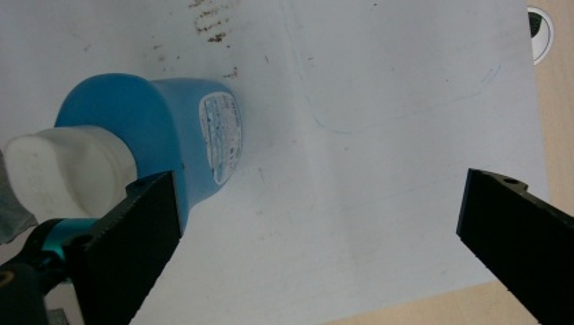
Relative to the camera, the bottle @ <169, 127> sits at a depth of 0.12 m.
As the crow flies, the surface at <386, 310> to the bottle @ <169, 127> is 0.30 m.
Measured in 3D, the distance from the surface at <394, 80> to the surface at <544, 195> is 0.19 m.
Of the surface at <148, 159> and the surface at <386, 310>, the shallower in depth is the surface at <148, 159>.
Measured in 3D, the distance from the surface at <210, 58> to the surface at <436, 110> is 0.21 m.
The image puts the surface at <210, 58> at a depth of 0.27 m.
